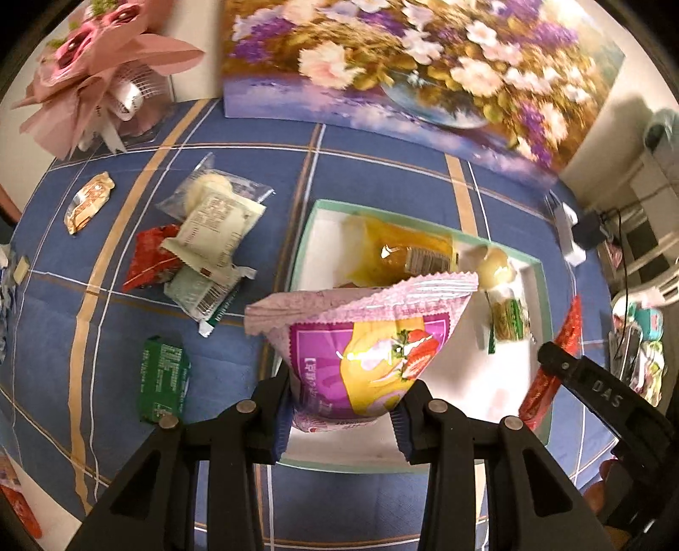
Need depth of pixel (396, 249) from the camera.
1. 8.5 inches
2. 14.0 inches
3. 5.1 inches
1. 8.5 inches
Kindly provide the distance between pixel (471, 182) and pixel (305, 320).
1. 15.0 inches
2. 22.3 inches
1. 15.0 inches
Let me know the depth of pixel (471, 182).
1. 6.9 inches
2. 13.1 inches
2. 13.1 inches
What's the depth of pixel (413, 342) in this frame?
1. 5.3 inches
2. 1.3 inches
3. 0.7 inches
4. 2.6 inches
4. 2.6 inches
